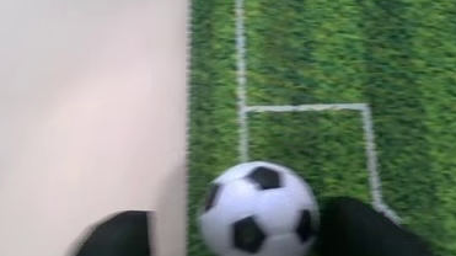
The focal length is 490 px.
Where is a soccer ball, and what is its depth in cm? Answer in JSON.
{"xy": [258, 216], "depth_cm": 8.5}
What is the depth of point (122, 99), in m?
0.12
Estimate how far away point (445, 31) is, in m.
0.12
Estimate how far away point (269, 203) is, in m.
0.09
